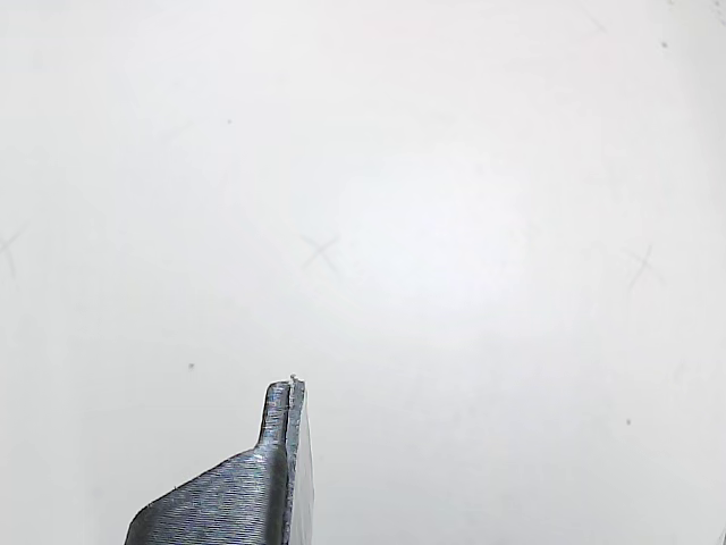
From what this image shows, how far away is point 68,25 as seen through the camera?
0.984ft

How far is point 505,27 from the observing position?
0.32m

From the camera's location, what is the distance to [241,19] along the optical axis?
30.6 centimetres

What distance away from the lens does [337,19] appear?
0.31m

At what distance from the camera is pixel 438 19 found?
31.4 cm

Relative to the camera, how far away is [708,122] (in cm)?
31.0

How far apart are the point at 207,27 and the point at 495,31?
0.12m

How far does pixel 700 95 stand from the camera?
1.034 ft

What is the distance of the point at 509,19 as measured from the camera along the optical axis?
318 mm

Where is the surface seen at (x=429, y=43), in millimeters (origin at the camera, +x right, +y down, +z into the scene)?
(19, -95, 309)

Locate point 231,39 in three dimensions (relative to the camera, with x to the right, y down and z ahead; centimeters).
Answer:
(-6.2, -9.7, 30.2)

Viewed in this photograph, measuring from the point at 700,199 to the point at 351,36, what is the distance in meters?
0.16

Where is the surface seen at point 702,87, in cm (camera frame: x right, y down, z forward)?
(14.4, -8.5, 31.7)

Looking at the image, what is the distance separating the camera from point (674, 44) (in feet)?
1.07
